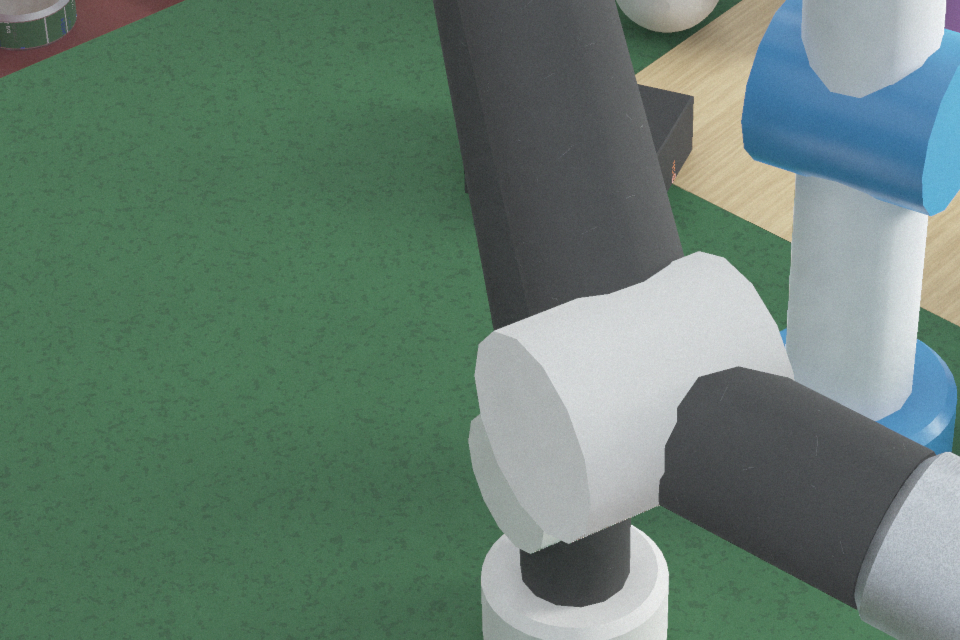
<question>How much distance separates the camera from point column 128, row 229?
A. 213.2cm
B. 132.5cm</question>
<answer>B</answer>
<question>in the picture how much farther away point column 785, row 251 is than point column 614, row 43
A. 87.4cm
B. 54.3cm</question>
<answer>B</answer>
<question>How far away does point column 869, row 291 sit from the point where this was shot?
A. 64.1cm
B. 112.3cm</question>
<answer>B</answer>
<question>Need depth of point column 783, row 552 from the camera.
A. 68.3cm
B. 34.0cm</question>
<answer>A</answer>
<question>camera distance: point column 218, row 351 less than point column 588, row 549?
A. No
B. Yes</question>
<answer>A</answer>
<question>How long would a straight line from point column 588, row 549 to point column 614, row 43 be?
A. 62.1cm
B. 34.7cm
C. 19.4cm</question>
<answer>B</answer>
